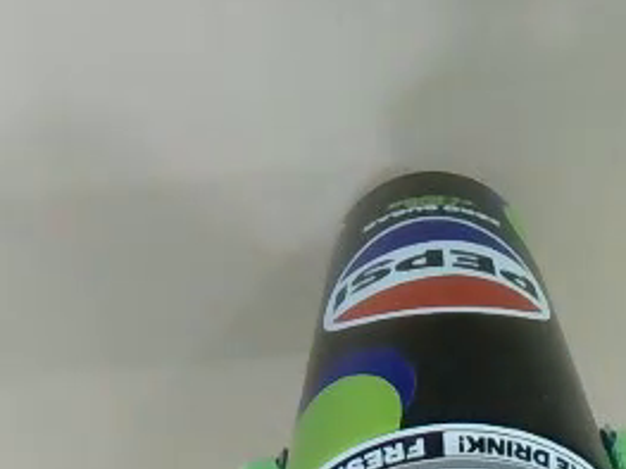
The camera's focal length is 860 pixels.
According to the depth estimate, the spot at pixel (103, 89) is 24.3 cm from the camera.
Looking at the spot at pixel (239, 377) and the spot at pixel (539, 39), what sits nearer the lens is the spot at pixel (539, 39).
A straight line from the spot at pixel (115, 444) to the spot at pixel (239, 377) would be 5.1 cm long.
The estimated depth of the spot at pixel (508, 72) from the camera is 23.2 cm.
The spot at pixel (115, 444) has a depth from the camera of 27.8 cm.
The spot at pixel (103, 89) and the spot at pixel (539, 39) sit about 12.4 cm from each other.
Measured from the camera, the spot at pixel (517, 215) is 24.3 cm away.
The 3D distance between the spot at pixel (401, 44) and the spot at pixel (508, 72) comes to 3.1 cm.
